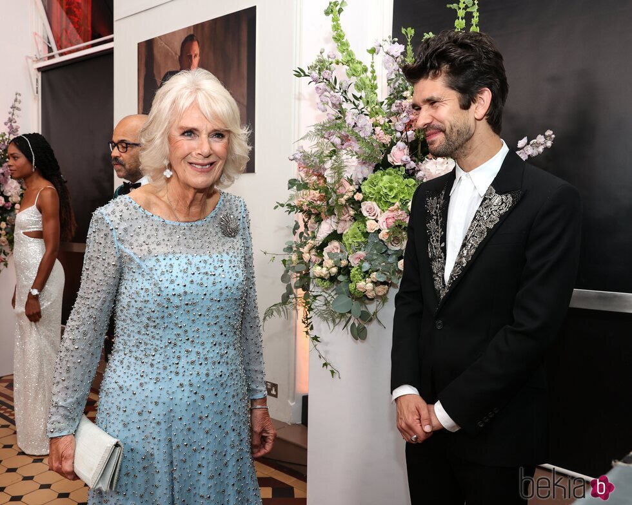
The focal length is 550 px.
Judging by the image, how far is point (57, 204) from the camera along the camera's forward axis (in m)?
3.95

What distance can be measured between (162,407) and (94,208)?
4.68 metres

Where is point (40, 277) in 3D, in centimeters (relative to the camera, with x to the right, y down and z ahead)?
(-196, 18, 387)

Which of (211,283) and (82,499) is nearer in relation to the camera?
(211,283)

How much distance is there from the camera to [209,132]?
5.44 feet

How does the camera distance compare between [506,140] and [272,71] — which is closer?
[506,140]

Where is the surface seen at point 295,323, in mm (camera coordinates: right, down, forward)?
(-148, 498, 3848)

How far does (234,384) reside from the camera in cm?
172

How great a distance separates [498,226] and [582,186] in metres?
1.18

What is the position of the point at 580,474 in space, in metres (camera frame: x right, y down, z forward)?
(1.25, 1.05, 2.57)

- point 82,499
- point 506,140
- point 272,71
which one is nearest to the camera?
point 506,140

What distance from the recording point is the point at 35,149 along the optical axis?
4023 mm

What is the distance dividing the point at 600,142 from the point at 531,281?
4.19ft

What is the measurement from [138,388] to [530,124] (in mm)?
2145

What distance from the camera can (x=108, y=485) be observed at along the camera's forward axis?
4.83 feet

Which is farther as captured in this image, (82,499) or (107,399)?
(82,499)

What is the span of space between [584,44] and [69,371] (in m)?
2.50

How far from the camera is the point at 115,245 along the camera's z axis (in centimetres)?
156

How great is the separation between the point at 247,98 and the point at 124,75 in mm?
1788

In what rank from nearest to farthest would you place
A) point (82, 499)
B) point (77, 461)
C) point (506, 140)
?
point (77, 461) → point (506, 140) → point (82, 499)

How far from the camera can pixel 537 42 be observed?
264cm

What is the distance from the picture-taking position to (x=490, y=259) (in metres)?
1.58

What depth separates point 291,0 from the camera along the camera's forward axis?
370 centimetres
